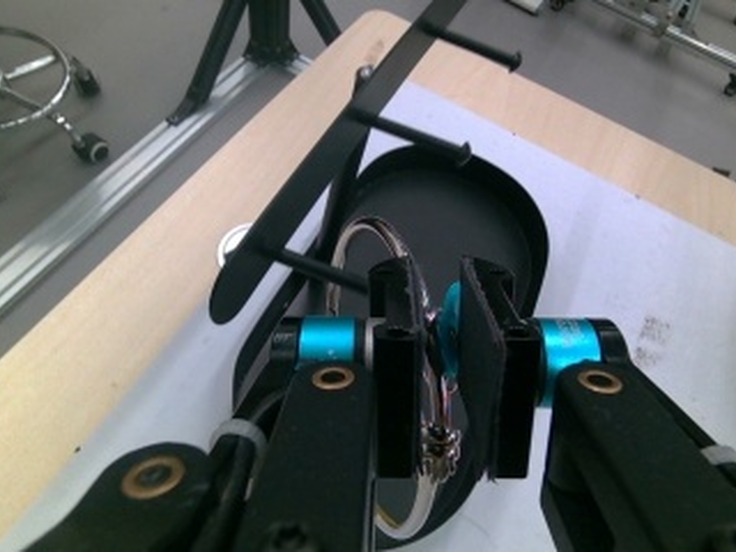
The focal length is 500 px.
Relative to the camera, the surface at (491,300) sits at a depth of 9 centimeters.
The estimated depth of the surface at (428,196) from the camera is 40 centimeters.
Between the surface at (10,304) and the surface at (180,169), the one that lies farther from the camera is the surface at (180,169).
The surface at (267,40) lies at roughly 134 centimeters from the camera.
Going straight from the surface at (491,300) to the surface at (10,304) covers 113 centimeters.
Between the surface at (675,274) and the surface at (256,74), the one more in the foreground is the surface at (675,274).
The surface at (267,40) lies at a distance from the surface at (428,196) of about 114 centimeters.
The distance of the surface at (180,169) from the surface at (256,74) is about 37 centimeters.
